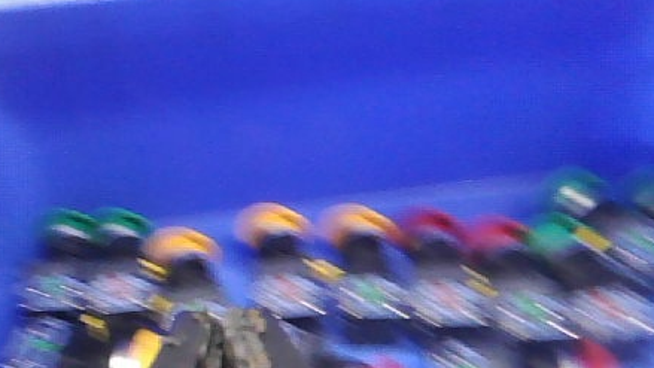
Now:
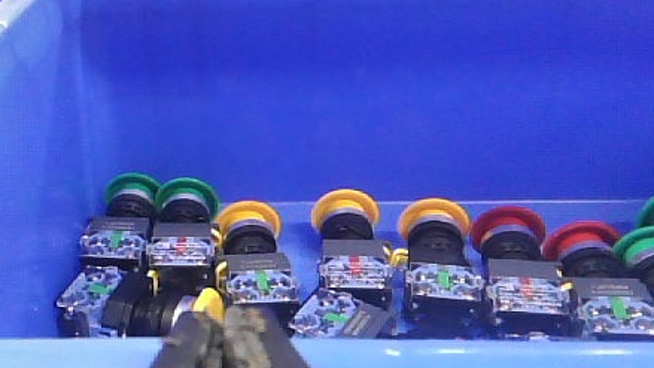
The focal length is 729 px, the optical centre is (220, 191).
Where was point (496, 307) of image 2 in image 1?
[428, 323]
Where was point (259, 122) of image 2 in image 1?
[185, 146]
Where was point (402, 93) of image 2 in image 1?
[321, 105]
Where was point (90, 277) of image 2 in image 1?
[31, 332]
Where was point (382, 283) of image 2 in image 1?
[319, 308]
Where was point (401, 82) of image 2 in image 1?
[318, 96]
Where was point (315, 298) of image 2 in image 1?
hidden
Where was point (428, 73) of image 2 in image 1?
[343, 85]
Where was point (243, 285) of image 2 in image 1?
hidden
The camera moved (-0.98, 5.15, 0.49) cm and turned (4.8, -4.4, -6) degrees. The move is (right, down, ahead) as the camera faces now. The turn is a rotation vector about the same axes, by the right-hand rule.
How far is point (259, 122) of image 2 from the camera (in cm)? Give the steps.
Match in image 1: (185, 146)
Lens distortion: small
Without the rotation = (185, 146) rotated by (-4.8, 4.4, 6) degrees = (243, 207)
Disparity in y = 207 - 122 = 85 px
Pixels from centre = 207 - 191 = 16 px
Depth = (focal length * move down - pixels from centre * move ahead) / disparity = (729 * 5.15 - 16 * 0.49) / 85 = (3754.35 - 7.84) / 85 = 3746.51 / 85 = 44.1 cm
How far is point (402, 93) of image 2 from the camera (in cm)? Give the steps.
Match in image 1: (321, 105)
Lens distortion: small
Without the rotation = (321, 105) rotated by (-4.8, 4.4, 6) degrees = (383, 180)
Disparity in y = 180 - 93 = 87 px
Pixels from centre = 180 - 191 = -11 px
Depth = (focal length * move down - pixels from centre * move ahead) / disparity = (729 * 5.15 - (-11) * 0.49) / 87 = (3754.35 - (-5.39)) / 87 = 3759.74 / 87 = 43.2 cm
